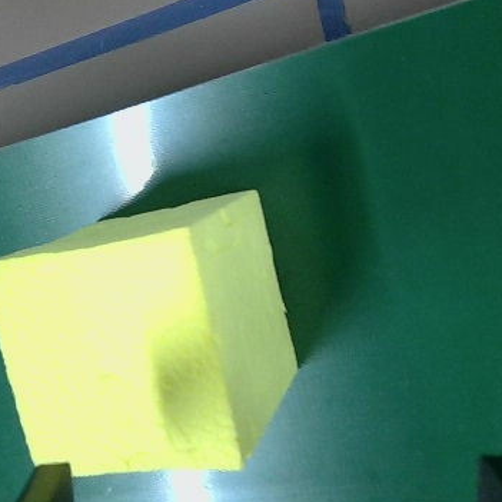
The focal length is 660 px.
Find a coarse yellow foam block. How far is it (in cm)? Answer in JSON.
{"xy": [143, 338], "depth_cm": 15.4}
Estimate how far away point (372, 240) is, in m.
0.198
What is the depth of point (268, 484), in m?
0.219
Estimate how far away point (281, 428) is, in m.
0.215
